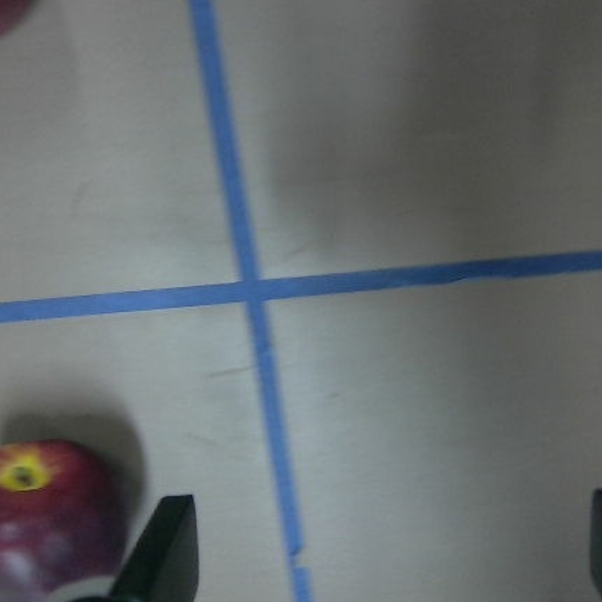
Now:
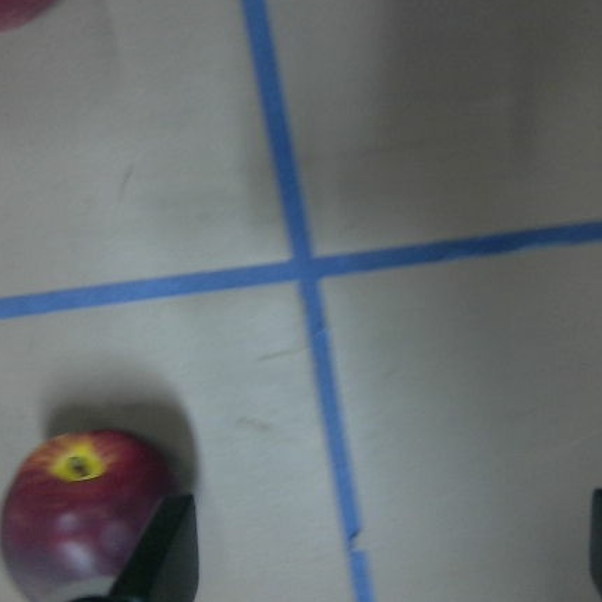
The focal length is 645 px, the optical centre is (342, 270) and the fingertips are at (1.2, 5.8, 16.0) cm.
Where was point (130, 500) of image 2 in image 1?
[72, 512]
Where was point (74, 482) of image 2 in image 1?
[18, 492]
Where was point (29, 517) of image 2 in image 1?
out of view
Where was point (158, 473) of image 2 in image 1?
[102, 484]
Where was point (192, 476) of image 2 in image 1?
[138, 488]
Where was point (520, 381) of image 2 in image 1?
[463, 406]
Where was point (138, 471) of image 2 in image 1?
[82, 483]
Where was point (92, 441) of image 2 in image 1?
[39, 451]
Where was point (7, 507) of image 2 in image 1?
out of view
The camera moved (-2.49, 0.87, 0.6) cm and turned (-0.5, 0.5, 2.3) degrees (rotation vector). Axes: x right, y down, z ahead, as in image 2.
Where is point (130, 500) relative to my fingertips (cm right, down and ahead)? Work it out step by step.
In image 1: (72, 512)
Lens distortion: small
Without the rotation = (72, 512) rotated by (0.5, -0.5, -2.3) degrees = (76, 517)
Disparity in x = 76 − 130 = -54 px
Pixels from centre = 76 − 342 = -266 px
Depth = (focal length × move right − pixels from centre × move ahead) / disparity = (645 × (-2.49) − (-266) × 0.6) / (-54) = (-1606.05 − (-159.6)) / (-54) = -1446.45 / (-54) = 26.8 cm
Right of the camera = (x − centre x) × depth / focal length = (130 − 342) × 26.8 / 645 = -8.8 cm
Down from the camera = (y − centre y) × depth / focal length = (500 − 270) × 26.8 / 645 = 9.6 cm
From the fingertips = (right, down, depth) − fingertips = (-8.8, 9.6, 26.8) − (1.2, 5.8, 16.0) = (-10.0, 3.8, 10.8) cm
Would the fingertips close on that exact spot? no
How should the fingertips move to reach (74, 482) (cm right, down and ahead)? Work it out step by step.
In image 1: (18, 492)
Lens distortion: small
Without the rotation = (18, 492) rotated by (0.5, -0.5, -2.3) degrees = (21, 500)
Disparity in x = 21 − 74 = -53 px
Pixels from centre = 21 − 342 = -321 px
Depth = (focal length × move right − pixels from centre × move ahead) / disparity = (645 × (-2.49) − (-321) × 0.6) / (-53) = (-1606.05 − (-192.6)) / (-53) = -1413.45 / (-53) = 26.7 cm
Right of the camera = (x − centre x) × depth / focal length = (74 − 342) × 26.7 / 645 = -11.1 cm
Down from the camera = (y − centre y) × depth / focal length = (482 − 270) × 26.7 / 645 = 8.8 cm
From the fingertips = (right, down, depth) − fingertips = (-11.1, 8.8, 26.7) − (1.2, 5.8, 16.0) = (-12.3, 3.0, 10.7) cm
Would the fingertips close on that exact spot? no
